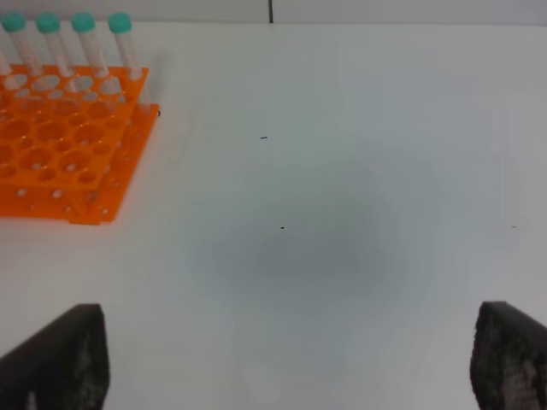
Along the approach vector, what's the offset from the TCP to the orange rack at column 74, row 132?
~0.373 m
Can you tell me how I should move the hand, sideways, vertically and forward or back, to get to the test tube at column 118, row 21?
left: 0.133 m, up: 0.044 m, forward: 0.410 m
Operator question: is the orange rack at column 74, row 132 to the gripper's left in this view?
yes
